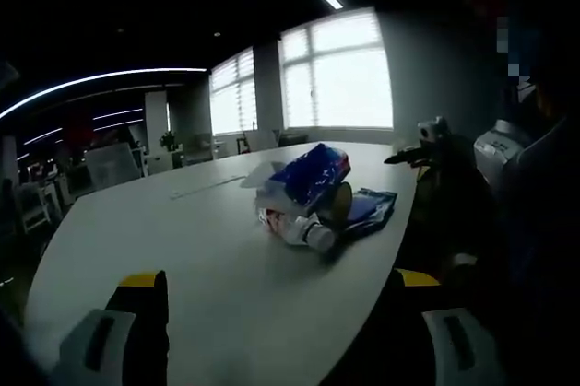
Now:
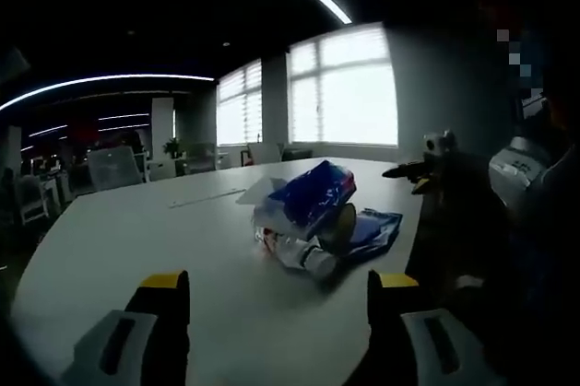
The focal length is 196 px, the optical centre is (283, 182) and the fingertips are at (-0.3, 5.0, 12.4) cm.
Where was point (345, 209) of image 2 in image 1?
[341, 188]
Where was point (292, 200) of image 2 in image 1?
[292, 180]
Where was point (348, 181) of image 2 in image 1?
[342, 161]
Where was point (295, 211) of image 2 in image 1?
[296, 190]
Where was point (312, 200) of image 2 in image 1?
[310, 180]
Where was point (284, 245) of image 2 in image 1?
[286, 223]
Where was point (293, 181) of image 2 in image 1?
[292, 163]
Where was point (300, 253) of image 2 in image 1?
[301, 230]
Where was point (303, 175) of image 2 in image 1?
[301, 157]
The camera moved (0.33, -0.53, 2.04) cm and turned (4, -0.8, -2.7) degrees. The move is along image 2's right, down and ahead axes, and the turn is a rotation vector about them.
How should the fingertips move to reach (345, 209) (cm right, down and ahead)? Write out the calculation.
In image 1: (341, 188)
Lens distortion: small
Without the rotation = (341, 188) rotated by (-4, 0.8, 2.7) degrees = (344, 205)
Shift in y = 205 - 209 = -4 px, too small to triangulate
Estimated depth ≈ 27.0 cm
Right of the camera ≈ 8.9 cm
Down from the camera ≈ 3.9 cm
Offset = (right, down, depth) - fingertips = (8.9, 3.9, 27.0) - (-0.3, 5.0, 12.4) = (9.2, -1.1, 14.6) cm
Between the fingers? no
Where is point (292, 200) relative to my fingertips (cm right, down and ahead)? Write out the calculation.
In image 1: (292, 180)
Lens distortion: small
Without the rotation = (292, 180) rotated by (-4, 0.8, 2.7) degrees = (295, 194)
Shift in y = 194 - 200 = -6 px, too small to triangulate
Estimated depth ≈ 23.9 cm
Right of the camera = (x - centre x) * depth / focal length = (292 - 283) * 23.9 / 196 = 1.1 cm
Down from the camera = (y - centre y) * depth / focal length = (200 - 182) * 23.9 / 196 = 2.2 cm
Offset = (right, down, depth) - fingertips = (1.1, 2.2, 23.9) - (-0.3, 5.0, 12.4) = (1.4, -2.8, 11.5) cm
Between the fingers? no
